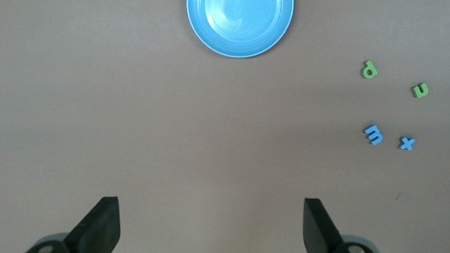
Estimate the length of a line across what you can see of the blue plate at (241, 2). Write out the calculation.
Real size ≈ 20.1 cm
Edges: (185, 3), (293, 3)
Size in pixels = 293 - 185 = 108 px
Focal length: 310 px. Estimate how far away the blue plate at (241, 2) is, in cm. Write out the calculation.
Distance from the camera = focal length · real size / size in pixels = 310 · 20.1 / 108 = 57.7 cm
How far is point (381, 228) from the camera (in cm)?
65.8
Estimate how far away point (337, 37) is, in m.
0.605
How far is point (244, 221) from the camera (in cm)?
67.0
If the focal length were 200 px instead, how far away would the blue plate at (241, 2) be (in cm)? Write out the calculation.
Distance from the camera = focal length · real size / size in pixels = 200 · 20.1 / 108 = 37.2 cm
